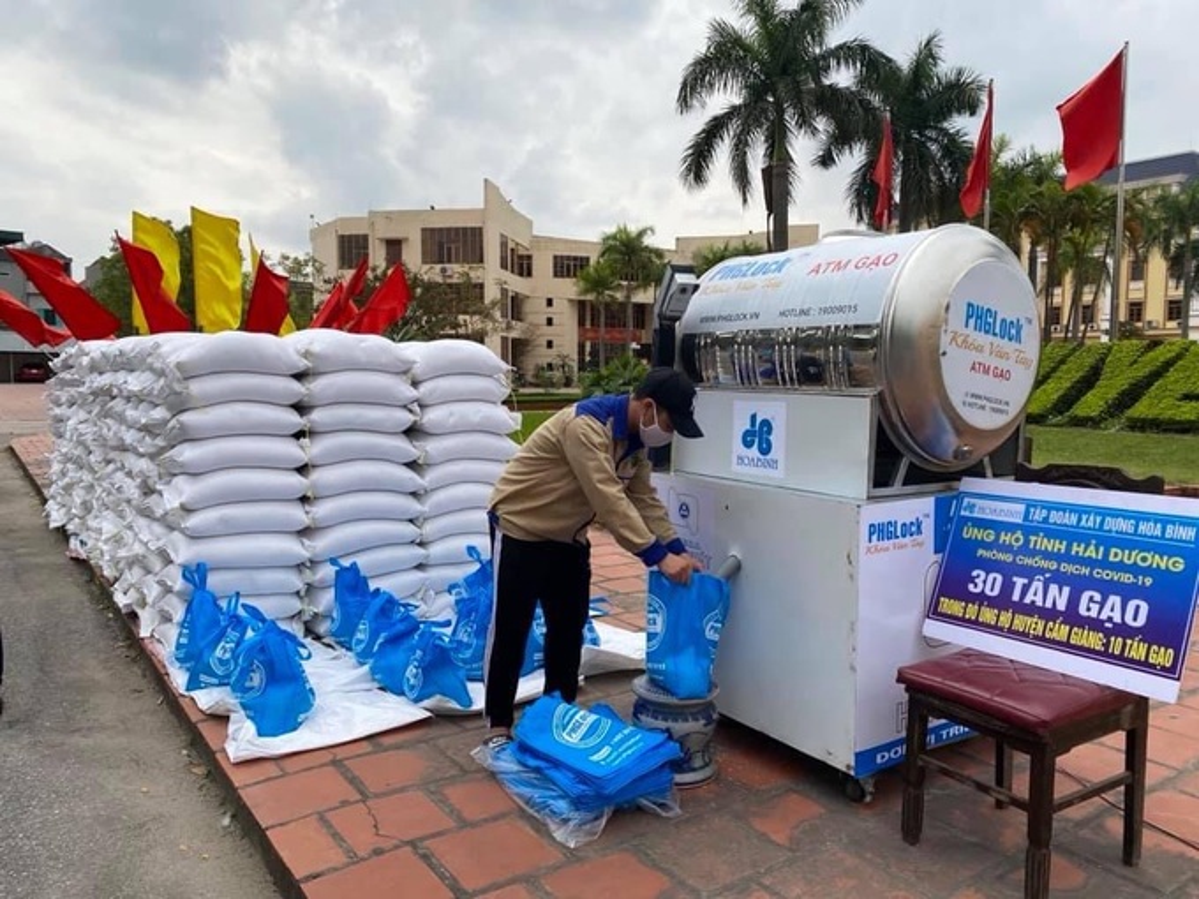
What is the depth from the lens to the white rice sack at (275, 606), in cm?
445.7
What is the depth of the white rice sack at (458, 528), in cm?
504.3
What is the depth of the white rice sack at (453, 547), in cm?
503.7
